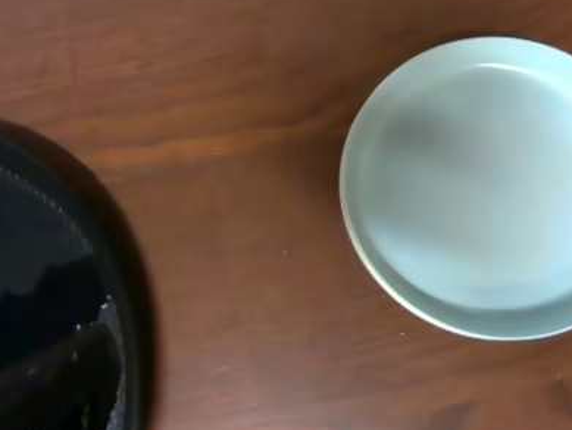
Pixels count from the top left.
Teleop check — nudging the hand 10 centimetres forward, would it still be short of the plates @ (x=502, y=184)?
yep
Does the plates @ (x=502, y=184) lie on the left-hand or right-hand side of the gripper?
right
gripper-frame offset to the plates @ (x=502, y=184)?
right 9.8 centimetres, down 5.0 centimetres, forward 21.1 centimetres
